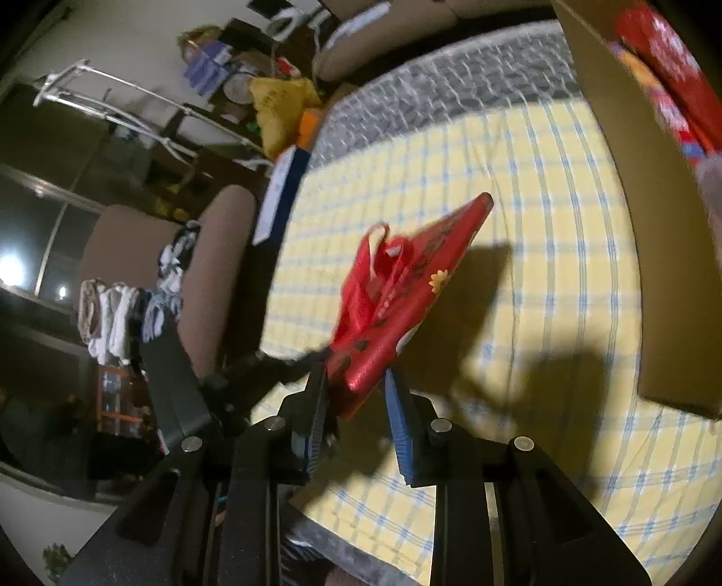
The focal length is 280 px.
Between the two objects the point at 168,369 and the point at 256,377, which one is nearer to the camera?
the point at 168,369

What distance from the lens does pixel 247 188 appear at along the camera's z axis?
90.2 cm

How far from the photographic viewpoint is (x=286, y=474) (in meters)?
0.066

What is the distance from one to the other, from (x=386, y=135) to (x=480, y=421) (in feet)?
1.325

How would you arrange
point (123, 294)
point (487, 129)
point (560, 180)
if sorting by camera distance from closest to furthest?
point (560, 180) → point (487, 129) → point (123, 294)

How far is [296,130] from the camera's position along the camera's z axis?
0.961 metres

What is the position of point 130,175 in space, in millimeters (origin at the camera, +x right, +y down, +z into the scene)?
(-1229, -682, 1038)

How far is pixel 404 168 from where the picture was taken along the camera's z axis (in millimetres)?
330

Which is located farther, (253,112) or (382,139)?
(253,112)

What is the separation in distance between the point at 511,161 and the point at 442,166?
8.4cm

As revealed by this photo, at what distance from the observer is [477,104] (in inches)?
10.75

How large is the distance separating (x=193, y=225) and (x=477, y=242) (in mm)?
1095

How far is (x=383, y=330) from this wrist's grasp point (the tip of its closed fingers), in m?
0.025

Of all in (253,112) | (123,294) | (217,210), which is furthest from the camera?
(253,112)

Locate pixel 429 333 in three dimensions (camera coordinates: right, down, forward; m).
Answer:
(0.070, 0.032, 0.250)

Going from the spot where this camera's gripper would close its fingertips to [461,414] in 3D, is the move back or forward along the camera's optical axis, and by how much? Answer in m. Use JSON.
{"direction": "forward", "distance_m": 0.077}

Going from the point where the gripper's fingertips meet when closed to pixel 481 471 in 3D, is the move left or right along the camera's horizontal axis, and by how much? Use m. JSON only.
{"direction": "right", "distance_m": 0.032}

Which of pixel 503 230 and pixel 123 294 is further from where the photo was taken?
pixel 123 294

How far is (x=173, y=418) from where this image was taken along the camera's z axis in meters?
0.099

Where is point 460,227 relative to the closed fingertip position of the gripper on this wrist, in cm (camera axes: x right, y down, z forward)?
(6.0, -7.8, 1.9)

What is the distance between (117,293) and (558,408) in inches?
42.68

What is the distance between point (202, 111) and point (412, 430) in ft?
4.773

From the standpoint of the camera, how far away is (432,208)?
11.19 inches

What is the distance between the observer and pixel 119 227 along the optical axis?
2.987 feet

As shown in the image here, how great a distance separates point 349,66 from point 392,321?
1.112 meters

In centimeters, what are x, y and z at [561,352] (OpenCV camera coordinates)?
(15.9, 4.0, 16.7)

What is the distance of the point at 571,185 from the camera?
183 millimetres
